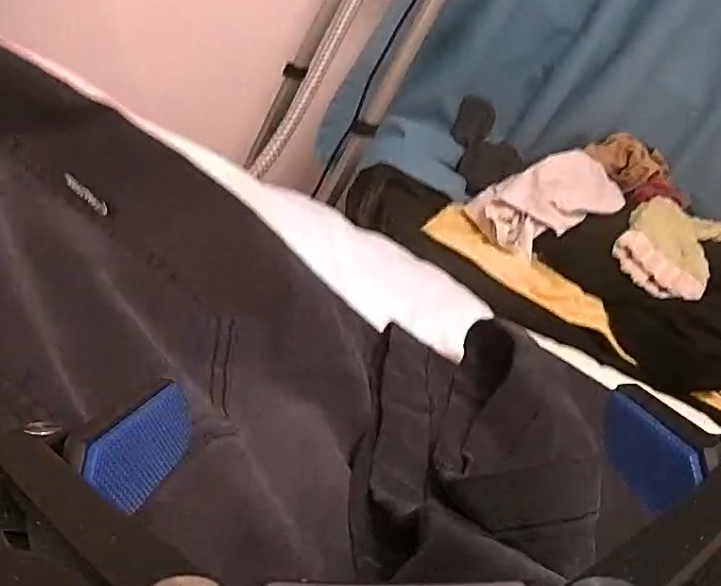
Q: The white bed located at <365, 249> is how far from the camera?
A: around 49.1 centimeters
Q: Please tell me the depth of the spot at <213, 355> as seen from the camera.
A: around 30.8 centimeters
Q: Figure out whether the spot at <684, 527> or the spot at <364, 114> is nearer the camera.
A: the spot at <684, 527>
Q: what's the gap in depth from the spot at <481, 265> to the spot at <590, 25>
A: around 27.4 centimeters
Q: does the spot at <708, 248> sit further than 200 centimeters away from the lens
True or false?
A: false
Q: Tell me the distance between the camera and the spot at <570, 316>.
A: around 102.7 centimeters
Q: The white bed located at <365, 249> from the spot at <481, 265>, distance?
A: around 55.8 centimeters
